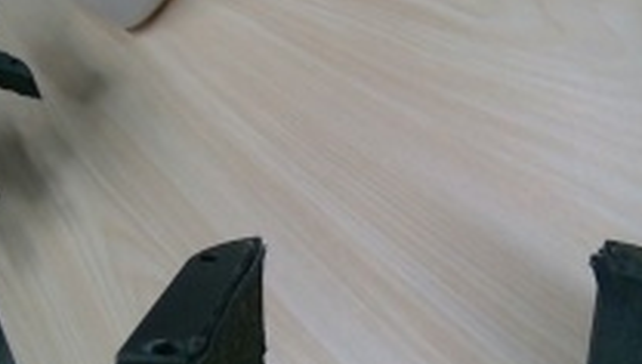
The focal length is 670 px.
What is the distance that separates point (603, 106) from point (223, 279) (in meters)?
0.151

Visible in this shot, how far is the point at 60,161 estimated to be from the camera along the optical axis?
0.372 metres

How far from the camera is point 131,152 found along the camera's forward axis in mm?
334

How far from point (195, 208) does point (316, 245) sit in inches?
2.81

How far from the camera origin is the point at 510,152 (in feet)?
0.684

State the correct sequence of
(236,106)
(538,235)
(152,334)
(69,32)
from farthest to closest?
(69,32), (236,106), (538,235), (152,334)

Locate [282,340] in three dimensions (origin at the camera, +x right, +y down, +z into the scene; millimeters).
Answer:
(-13, 53, 222)

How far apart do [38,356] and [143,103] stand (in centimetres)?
13.3

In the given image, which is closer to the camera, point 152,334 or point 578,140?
point 152,334

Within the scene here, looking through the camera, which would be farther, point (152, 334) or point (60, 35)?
point (60, 35)

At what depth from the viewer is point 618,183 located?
18.3 centimetres

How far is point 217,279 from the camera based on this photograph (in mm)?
88

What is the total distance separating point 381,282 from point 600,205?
70 mm

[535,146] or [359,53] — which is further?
[359,53]

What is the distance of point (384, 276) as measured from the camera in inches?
8.36

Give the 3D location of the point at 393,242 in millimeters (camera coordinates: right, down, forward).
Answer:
(24, 20, 217)

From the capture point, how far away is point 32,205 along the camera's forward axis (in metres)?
0.366

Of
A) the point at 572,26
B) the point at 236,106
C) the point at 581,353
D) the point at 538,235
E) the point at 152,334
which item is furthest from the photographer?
the point at 236,106

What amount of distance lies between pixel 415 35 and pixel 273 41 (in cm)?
7.8

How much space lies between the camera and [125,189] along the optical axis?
1.056 ft

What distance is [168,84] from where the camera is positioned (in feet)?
1.138

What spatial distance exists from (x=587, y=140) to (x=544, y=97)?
0.91 inches

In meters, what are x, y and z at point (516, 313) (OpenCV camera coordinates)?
(0.054, 0.036, 0.180)
